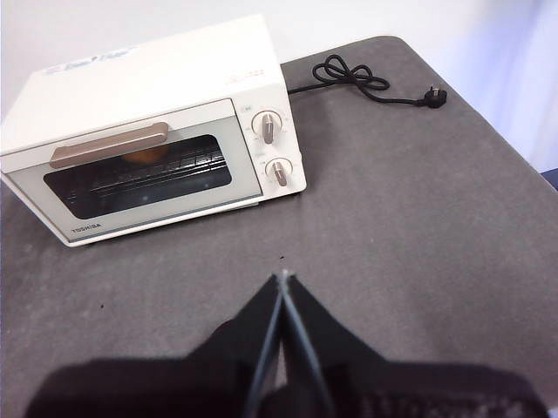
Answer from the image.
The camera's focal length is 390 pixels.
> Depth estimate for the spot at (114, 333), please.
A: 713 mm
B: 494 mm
B
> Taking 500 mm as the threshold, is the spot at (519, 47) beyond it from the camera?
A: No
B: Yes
B
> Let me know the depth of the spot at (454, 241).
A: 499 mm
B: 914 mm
A
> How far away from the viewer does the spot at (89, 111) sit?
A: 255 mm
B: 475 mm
B
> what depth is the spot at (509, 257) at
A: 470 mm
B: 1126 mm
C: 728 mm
A
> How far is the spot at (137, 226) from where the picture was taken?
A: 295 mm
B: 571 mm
B
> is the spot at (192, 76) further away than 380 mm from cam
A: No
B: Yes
B
